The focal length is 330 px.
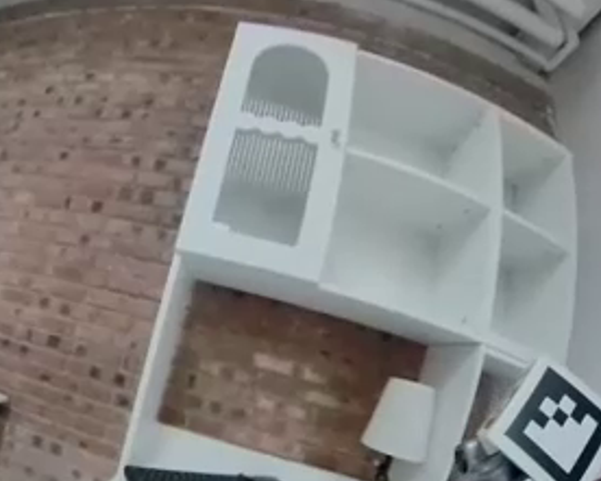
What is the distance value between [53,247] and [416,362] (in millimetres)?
1206

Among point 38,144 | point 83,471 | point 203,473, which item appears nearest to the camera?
point 203,473

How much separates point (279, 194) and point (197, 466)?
0.703 metres

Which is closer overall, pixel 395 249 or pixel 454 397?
pixel 454 397

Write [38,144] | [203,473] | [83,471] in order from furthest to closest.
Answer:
[38,144]
[83,471]
[203,473]

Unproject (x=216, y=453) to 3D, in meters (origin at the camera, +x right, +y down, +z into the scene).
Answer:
(-0.186, 0.554, 0.729)

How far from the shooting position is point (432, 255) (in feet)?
3.429

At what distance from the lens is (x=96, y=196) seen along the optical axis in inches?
37.93

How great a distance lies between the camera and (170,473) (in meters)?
0.532

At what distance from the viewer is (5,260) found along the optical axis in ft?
2.720

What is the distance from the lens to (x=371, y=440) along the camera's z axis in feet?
2.340

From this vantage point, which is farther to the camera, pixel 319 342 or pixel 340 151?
pixel 319 342

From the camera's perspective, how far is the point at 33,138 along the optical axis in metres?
0.990

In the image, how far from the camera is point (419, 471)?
0.712 metres

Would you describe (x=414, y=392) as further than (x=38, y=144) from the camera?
No

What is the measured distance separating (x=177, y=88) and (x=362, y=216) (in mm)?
752

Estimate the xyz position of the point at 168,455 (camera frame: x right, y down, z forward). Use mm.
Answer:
(-310, 555, 682)

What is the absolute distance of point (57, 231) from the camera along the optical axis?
0.900 meters

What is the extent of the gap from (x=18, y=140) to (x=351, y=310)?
1280 millimetres

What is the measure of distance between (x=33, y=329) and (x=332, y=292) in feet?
2.955

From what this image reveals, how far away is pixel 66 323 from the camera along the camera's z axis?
2.671ft

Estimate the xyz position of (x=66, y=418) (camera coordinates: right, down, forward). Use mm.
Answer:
(-690, 521, 716)

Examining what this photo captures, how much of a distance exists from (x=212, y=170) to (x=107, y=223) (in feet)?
1.542
